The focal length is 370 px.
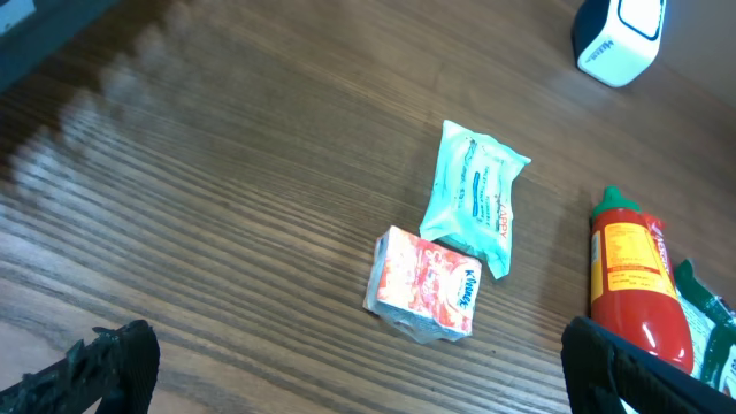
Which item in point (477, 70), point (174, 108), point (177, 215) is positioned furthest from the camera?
point (477, 70)

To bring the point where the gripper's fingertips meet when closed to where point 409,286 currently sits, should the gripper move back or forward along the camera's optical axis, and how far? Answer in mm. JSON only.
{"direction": "forward", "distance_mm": 142}

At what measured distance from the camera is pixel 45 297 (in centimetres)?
18.7

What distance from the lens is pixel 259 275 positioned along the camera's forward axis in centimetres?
23.2

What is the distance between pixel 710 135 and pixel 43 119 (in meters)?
0.818

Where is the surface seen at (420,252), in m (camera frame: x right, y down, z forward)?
(0.034, 0.030, 0.250)

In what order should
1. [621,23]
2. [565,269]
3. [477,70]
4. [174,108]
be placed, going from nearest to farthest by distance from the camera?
[174,108] < [565,269] < [477,70] < [621,23]

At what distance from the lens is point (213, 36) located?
293mm

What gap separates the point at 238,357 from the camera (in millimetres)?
209

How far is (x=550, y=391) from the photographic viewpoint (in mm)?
278

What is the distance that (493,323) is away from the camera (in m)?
0.283

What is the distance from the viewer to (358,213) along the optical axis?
0.911 ft

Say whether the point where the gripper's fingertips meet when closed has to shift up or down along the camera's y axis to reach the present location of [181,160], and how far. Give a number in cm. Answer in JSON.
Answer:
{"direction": "up", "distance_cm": 6.5}

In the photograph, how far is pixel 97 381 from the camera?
69 mm

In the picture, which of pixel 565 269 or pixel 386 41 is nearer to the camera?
pixel 565 269

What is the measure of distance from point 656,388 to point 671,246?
457 mm

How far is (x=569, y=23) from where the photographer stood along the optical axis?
55.2 centimetres

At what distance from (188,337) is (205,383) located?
0.026 m

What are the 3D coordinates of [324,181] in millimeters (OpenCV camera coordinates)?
(-33, -20, 278)

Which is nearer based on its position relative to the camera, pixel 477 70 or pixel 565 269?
pixel 565 269

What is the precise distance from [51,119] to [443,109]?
0.301 meters

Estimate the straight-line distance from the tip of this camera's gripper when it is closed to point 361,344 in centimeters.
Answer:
15.3

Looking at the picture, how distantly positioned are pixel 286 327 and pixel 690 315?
15.27 inches

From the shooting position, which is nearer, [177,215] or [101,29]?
[177,215]

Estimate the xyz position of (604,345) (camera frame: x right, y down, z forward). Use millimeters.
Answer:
(48, 28, 76)

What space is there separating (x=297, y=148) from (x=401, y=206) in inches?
3.61

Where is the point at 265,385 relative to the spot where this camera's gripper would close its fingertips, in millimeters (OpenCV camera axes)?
(-57, 66, 113)
